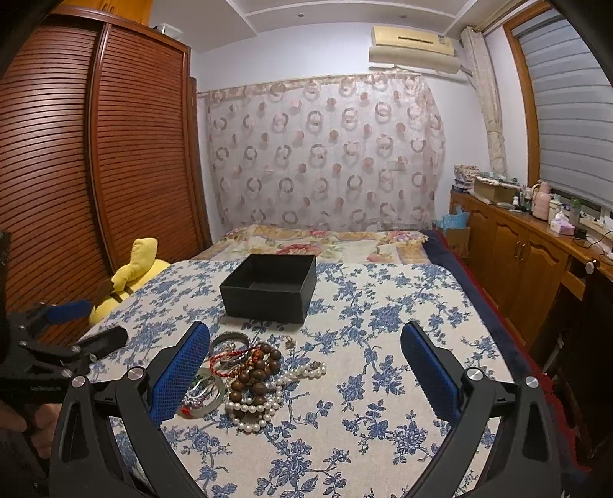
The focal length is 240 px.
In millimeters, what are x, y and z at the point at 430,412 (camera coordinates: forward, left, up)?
(178, -129, -158)

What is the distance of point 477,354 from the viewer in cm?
23.1

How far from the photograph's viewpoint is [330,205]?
220.9cm

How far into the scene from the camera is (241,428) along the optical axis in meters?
0.181

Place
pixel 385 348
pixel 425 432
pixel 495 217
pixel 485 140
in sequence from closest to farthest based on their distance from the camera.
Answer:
pixel 425 432 < pixel 385 348 < pixel 495 217 < pixel 485 140

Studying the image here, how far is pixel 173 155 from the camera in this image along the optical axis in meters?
1.118

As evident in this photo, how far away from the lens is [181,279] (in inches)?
19.38

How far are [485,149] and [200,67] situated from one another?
3148 millimetres

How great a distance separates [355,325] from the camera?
1.057 feet

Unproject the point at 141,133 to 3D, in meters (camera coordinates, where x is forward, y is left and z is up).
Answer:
(0.834, 0.805, 0.612)

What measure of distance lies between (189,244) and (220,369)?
126.9cm

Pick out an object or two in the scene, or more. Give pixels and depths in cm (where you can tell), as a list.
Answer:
- pearl strand (260, 409)
- slatted wardrobe (96, 172)
- open black box (270, 287)
- red cord bracelet (226, 360)
- yellow plush toy (130, 276): 61.4 cm
- wooden cabinet run (529, 253)

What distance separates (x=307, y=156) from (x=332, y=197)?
0.453 meters

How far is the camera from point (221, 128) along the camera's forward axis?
80.01 inches

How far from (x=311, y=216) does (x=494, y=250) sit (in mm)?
1656

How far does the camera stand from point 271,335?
317 mm

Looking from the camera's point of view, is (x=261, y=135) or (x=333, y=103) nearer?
(x=333, y=103)

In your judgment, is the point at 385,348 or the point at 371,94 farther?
the point at 371,94
